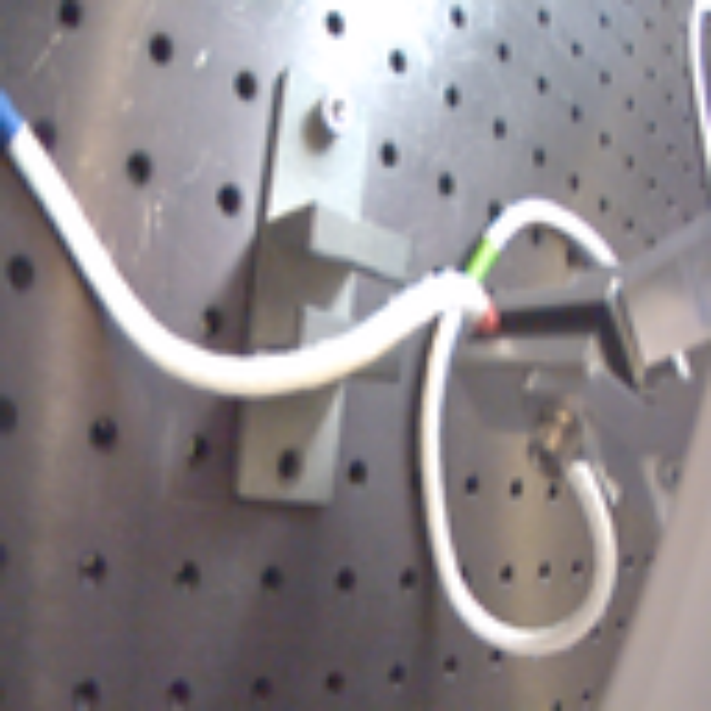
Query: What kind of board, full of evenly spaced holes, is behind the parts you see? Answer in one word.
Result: Pegboard
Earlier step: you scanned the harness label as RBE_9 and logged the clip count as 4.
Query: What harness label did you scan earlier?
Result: RBE_9
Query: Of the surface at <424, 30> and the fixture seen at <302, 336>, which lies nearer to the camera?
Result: fixture seen at <302, 336>
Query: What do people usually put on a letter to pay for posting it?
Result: A postage stamp
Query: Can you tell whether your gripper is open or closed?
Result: No, it isn't clear from this view whether my gripper is open or closed.
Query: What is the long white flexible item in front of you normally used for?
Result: It is a cable, normally used to carry power or signals between devices.
